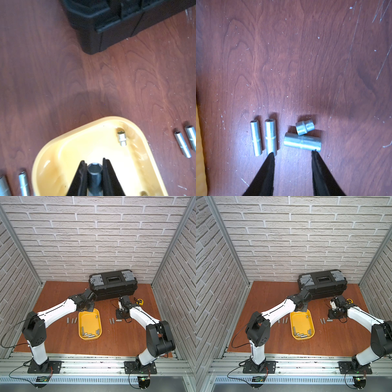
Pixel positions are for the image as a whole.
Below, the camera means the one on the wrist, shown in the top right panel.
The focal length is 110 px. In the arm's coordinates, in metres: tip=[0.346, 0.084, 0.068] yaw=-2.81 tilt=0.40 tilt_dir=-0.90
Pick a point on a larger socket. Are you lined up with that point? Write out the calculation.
Larger socket: at (302, 141)
Spot straight below the gripper: (301, 136)
Offset right in the picture ~ 0.002 m
Offset up in the picture ~ -0.005 m
Picture right, in the arm's axes = (cos(yaw), sin(yaw)) = (cos(-2.81), sin(-2.81)) = (-0.946, -0.326)
Picture up, in the arm's axes = (-sin(yaw), cos(yaw)) = (0.326, -0.946)
Move = offset right * picture right + offset up * picture up = 0.002 * (-0.946, -0.326) + (-0.005) * (0.326, -0.946) = (-0.004, 0.004) m
New position = tip + move = (0.346, 0.084) + (-0.004, 0.004) = (0.342, 0.088) m
Distance to move = sqrt((-0.004)**2 + 0.004**2) = 0.006 m
Lined up (within 0.02 m)? 0.006 < 0.02, so yes
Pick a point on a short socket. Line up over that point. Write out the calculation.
Short socket: at (305, 129)
Spot straight below the gripper: (301, 136)
Offset right in the picture ~ 0.005 m
Offset up in the picture ~ 0.010 m
Picture right, in the arm's axes = (cos(yaw), sin(yaw)) = (cos(-2.81), sin(-2.81)) = (-0.946, -0.326)
Picture up, in the arm's axes = (-sin(yaw), cos(yaw)) = (0.326, -0.946)
Move = offset right * picture right + offset up * picture up = 0.005 * (-0.946, -0.326) + 0.010 * (0.326, -0.946) = (-0.001, -0.011) m
New position = tip + move = (0.346, 0.084) + (-0.001, -0.011) = (0.345, 0.073) m
Distance to move = sqrt((-0.001)**2 + (-0.011)**2) = 0.011 m
Lined up to begin with (within 0.02 m)? 0.011 < 0.02, so yes
